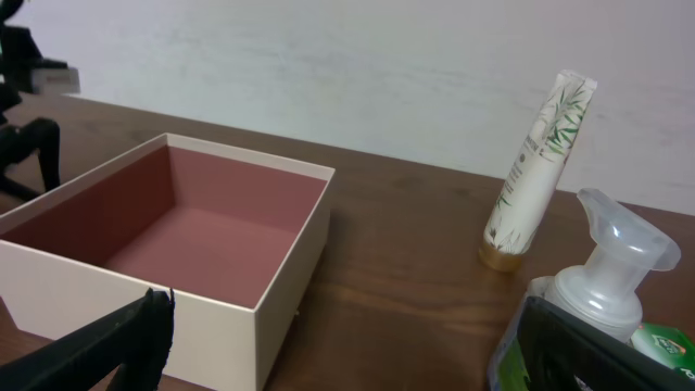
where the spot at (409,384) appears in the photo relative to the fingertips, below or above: Below
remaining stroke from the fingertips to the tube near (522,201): 23.2 cm
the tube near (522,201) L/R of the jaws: Right
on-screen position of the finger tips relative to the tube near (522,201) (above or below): Below
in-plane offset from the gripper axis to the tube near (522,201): Right 16.9 cm; down 7.5 cm
